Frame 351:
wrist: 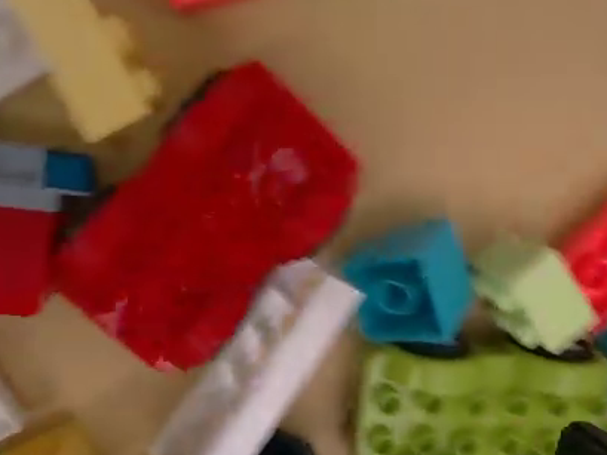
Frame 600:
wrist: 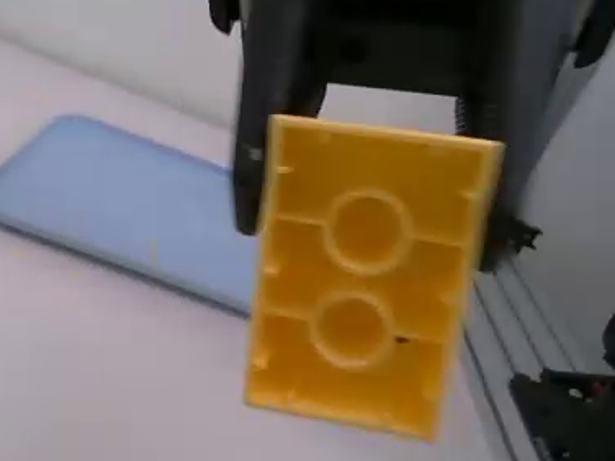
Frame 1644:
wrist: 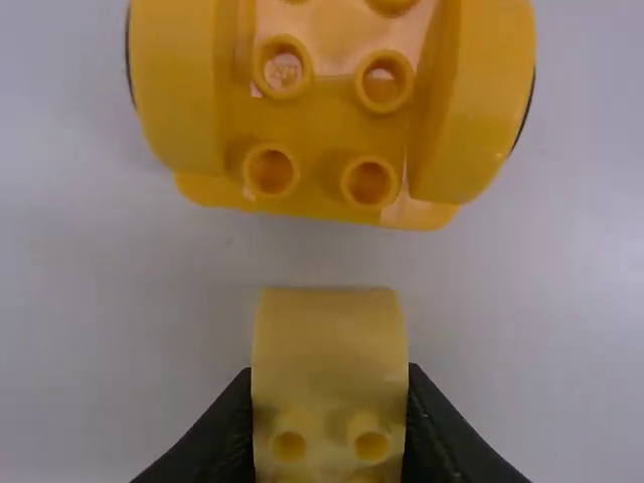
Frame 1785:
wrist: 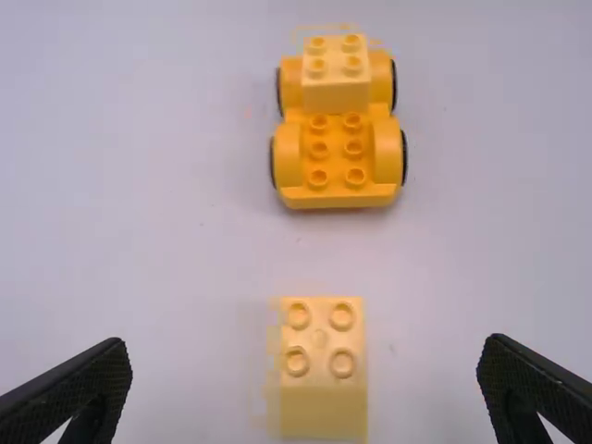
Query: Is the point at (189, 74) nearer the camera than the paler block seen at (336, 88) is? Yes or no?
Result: no
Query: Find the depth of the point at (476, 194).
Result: I'd estimate 17.3 cm.
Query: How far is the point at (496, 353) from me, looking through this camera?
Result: Its depth is about 8.6 cm.
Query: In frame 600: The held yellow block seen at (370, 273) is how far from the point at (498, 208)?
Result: They're about 2.1 cm apart.
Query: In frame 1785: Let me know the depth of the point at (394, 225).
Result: That's 17.0 cm.
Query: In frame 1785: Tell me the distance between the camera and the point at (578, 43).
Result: I'd estimate 21.2 cm.
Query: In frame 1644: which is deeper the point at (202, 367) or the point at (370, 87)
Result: The point at (202, 367) sits farther back.
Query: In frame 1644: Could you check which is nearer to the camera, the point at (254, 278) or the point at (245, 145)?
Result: The point at (245, 145) is the nearer one.
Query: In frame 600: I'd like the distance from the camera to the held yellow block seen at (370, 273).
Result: Maybe 9.7 cm.
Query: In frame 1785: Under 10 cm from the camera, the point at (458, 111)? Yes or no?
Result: no
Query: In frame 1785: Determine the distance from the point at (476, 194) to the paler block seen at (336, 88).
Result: Estimated: 8.4 cm.
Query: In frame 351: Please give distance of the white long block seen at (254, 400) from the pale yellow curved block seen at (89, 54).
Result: The distance is about 11.6 cm.
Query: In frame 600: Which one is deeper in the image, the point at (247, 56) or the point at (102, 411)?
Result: the point at (102, 411)
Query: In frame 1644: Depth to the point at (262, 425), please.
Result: Roughly 7.7 cm from the viewpoint.
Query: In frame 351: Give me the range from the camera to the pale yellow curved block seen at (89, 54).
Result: It's roughly 16.2 cm from the lens.
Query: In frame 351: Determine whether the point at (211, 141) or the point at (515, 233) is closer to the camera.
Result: The point at (211, 141) is the nearer one.
